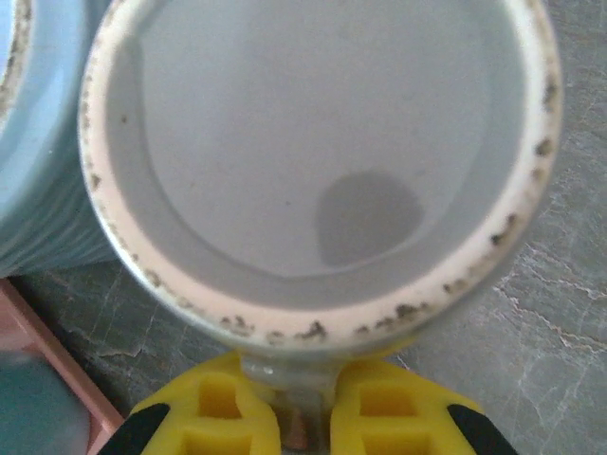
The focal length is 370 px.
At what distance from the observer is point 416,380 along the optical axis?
0.237ft

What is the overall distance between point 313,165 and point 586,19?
0.153 m

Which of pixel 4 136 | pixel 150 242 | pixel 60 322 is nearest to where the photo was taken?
pixel 150 242

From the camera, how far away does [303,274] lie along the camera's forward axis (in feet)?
0.172

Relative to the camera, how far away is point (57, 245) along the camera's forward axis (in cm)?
8.8

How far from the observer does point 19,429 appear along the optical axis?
0.110 metres

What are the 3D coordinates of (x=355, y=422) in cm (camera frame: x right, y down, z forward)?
(0.8, 3.1, 5.8)

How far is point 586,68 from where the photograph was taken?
5.47 inches

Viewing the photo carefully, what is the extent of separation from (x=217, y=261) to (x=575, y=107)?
0.498 feet

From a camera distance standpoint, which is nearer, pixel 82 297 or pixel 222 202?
pixel 222 202

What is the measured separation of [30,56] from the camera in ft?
0.219

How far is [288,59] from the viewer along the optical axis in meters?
0.054

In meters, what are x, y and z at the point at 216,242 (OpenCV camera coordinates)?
(-0.013, 0.002, 0.052)

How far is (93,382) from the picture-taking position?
0.141m

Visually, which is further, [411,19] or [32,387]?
[32,387]

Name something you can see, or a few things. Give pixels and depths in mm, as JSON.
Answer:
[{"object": "grey mug", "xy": [313, 142], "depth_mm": 54}, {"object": "upside-down blue mug", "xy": [38, 218], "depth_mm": 75}]

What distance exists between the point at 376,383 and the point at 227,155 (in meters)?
0.050

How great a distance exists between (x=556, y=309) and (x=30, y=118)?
0.163m
